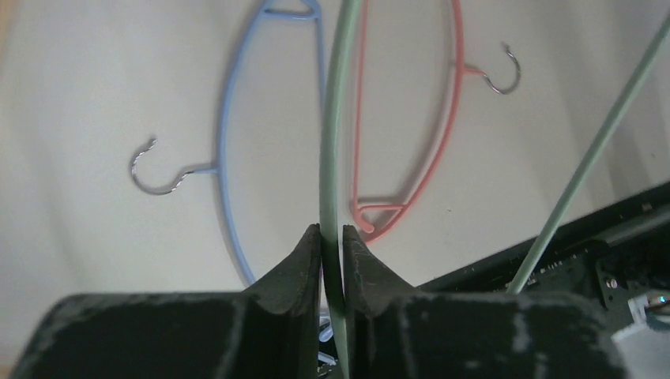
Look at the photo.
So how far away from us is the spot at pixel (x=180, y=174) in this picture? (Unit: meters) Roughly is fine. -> Looking through the camera, the spot at pixel (x=180, y=174) is about 0.34 metres away.
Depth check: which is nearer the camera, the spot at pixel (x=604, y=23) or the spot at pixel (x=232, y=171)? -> The spot at pixel (x=604, y=23) and the spot at pixel (x=232, y=171) differ in depth, and the closer of them is the spot at pixel (x=232, y=171).
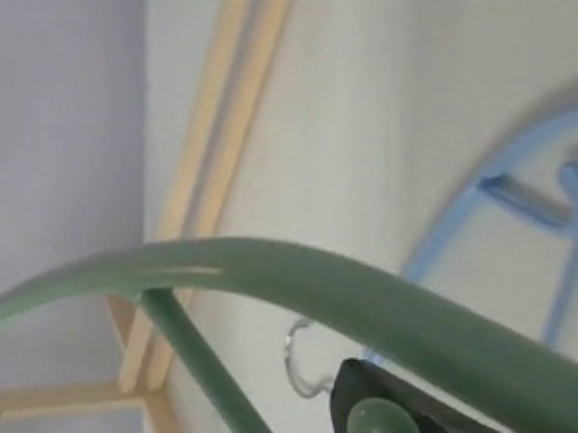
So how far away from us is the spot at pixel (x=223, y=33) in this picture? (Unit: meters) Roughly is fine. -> Looking through the camera, the spot at pixel (x=223, y=33) is about 0.55 metres away.
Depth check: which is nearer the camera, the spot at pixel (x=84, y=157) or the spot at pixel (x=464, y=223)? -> The spot at pixel (x=84, y=157) and the spot at pixel (x=464, y=223) differ in depth, and the closer of them is the spot at pixel (x=464, y=223).
